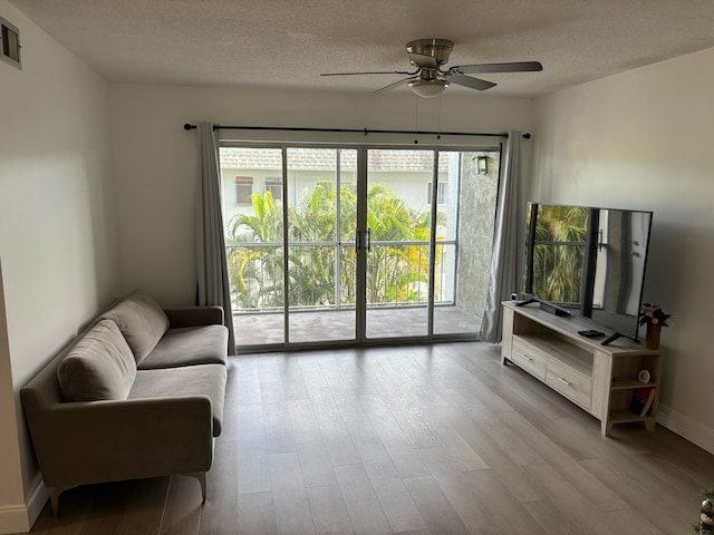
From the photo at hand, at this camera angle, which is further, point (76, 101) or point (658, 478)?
point (76, 101)

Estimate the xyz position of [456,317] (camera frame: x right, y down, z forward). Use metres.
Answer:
(1.11, 0.55, 5.87)

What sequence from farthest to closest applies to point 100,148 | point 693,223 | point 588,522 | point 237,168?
point 237,168
point 100,148
point 693,223
point 588,522

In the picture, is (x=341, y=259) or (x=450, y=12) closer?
(x=450, y=12)

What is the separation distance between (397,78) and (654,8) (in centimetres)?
208

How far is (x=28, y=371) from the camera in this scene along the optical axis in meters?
2.63

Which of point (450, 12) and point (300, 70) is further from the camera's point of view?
point (300, 70)

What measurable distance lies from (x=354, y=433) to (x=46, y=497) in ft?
5.84

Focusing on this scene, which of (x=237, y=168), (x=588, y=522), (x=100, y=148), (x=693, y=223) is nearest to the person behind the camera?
(x=588, y=522)

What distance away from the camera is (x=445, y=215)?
5609mm

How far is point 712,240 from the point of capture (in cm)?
331

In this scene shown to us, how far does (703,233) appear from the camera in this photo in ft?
11.1

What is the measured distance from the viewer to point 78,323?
136 inches

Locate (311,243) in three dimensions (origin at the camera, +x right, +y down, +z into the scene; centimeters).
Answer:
(-45, -24, 526)

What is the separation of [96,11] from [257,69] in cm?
144

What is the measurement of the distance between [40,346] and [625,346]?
142 inches

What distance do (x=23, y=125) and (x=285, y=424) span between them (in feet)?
7.77

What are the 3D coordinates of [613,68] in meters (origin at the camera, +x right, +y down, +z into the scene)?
(1.90, -1.48, 3.92)

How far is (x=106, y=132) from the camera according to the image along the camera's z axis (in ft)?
14.5

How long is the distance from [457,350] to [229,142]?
3.00 m

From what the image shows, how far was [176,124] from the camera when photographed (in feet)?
15.4

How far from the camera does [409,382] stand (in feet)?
14.5

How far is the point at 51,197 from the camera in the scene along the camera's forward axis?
3.04 metres
